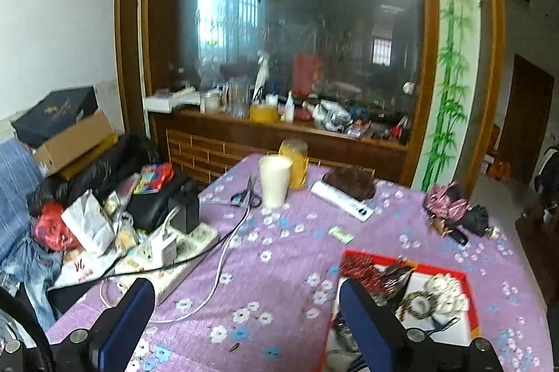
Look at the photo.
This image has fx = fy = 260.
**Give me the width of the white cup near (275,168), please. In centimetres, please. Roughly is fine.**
6 centimetres

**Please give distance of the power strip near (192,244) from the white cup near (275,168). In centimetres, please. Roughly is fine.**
23 centimetres

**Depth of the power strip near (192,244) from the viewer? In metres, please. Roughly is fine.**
0.45 metres

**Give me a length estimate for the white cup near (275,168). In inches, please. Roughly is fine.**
5 inches

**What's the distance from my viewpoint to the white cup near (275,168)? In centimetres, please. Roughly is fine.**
54 centimetres

